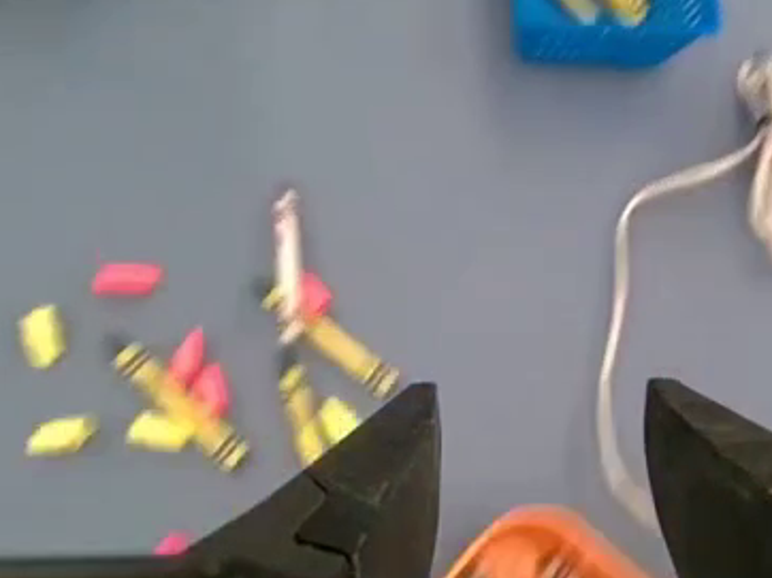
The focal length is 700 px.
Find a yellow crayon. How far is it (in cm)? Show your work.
Location: (137, 363)
Opposite edges: (110, 339), (239, 460)
Apparent span = sqrt((239 - 110)**2 + (460 - 339)**2) = 177 px
True span ~ 8.7 cm
Distance = focal length * true span / apparent span = 700 * 8.7 / 177 = 34.4 cm
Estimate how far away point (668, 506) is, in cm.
9.6
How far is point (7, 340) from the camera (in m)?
0.328
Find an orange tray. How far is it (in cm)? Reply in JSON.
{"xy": [534, 534], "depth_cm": 33.7}
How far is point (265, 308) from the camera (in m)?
0.352
